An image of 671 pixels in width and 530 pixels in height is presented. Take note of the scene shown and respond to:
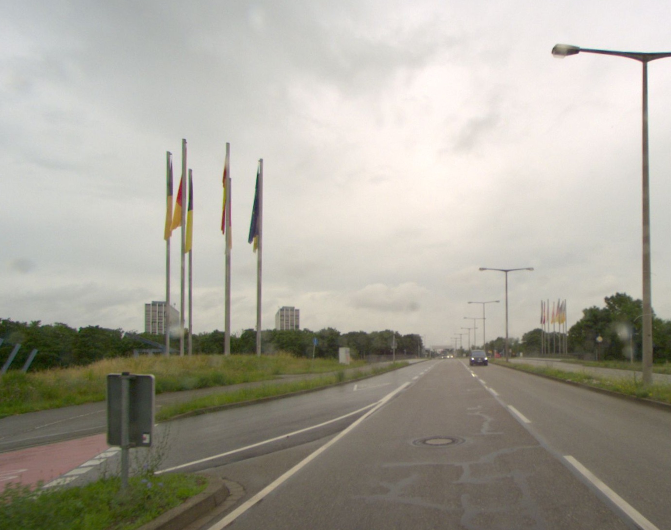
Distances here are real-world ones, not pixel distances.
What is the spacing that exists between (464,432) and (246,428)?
552cm

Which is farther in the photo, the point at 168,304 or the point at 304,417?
the point at 168,304

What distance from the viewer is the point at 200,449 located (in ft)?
29.6

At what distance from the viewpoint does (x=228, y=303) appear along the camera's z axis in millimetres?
42162

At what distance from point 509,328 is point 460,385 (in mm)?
24930

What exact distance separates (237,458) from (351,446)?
6.32 ft

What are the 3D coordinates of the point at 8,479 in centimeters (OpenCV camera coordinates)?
(-521, 358, 831)

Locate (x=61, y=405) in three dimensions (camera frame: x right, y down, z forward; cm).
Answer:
(-891, 491, 1716)

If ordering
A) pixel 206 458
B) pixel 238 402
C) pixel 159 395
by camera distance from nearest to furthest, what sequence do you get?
pixel 206 458 → pixel 238 402 → pixel 159 395

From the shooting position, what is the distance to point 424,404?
44.0 ft

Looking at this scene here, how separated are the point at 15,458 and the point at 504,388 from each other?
1562 centimetres

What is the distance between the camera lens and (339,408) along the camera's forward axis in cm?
1390

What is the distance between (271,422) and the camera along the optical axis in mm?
12037

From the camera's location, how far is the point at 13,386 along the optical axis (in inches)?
734

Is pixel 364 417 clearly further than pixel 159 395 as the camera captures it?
No

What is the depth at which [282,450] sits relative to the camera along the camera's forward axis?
318 inches

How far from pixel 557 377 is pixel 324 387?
1161cm

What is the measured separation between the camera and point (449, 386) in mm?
20502

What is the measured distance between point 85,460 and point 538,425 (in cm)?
900

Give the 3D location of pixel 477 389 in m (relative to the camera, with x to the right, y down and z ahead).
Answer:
(6.27, 5.34, 18.28)

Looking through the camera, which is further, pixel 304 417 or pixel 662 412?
pixel 304 417

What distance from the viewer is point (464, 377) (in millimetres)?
27097

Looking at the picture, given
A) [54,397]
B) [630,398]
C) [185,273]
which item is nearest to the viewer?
[630,398]
